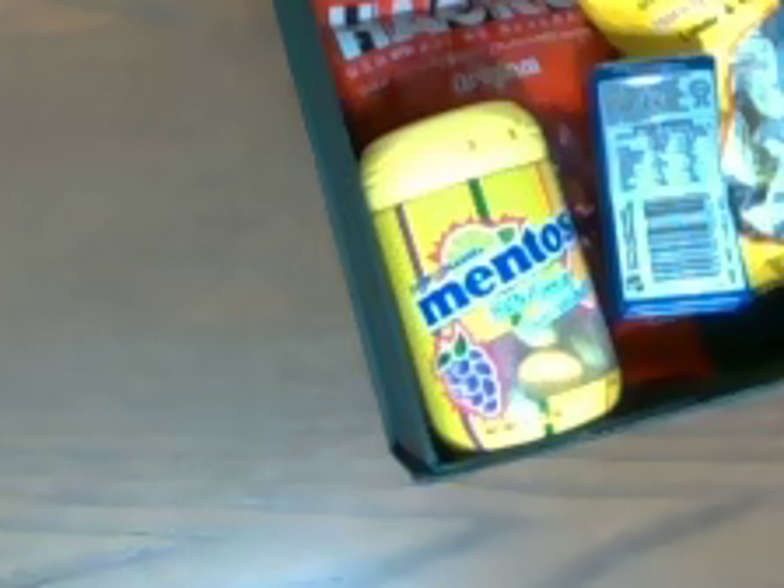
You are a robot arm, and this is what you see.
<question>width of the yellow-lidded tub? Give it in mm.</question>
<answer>52 mm.</answer>
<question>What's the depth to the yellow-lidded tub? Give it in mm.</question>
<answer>305 mm.</answer>
